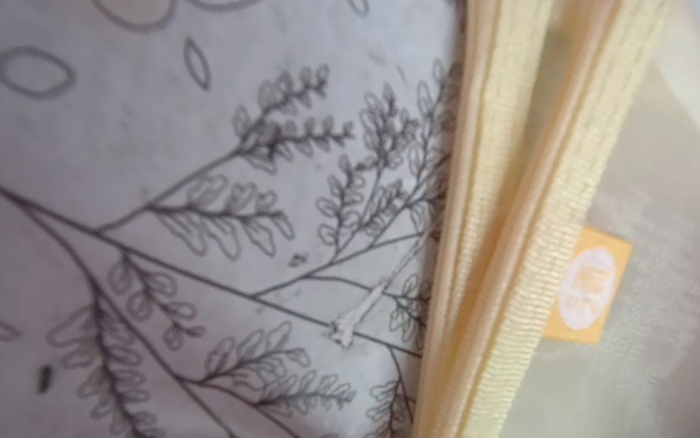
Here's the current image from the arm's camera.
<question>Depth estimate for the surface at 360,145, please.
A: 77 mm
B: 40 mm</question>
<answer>A</answer>
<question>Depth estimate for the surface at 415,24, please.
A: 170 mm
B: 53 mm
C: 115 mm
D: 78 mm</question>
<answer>D</answer>
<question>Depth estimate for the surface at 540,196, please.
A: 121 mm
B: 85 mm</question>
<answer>B</answer>
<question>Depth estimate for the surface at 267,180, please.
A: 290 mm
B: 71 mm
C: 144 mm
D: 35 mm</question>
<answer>B</answer>
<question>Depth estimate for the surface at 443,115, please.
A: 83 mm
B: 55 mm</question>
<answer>A</answer>
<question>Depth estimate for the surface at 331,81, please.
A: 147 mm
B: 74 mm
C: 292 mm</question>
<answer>B</answer>
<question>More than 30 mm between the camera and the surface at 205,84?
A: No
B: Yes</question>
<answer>B</answer>
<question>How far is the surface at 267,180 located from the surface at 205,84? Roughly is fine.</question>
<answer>13 mm.</answer>
